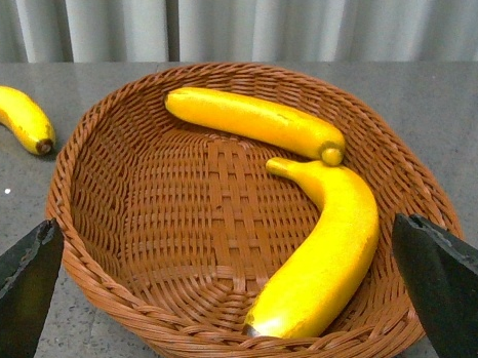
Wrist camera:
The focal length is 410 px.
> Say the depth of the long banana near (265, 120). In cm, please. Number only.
38.3
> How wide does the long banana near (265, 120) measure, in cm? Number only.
3.8
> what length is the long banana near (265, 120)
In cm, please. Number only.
17.4
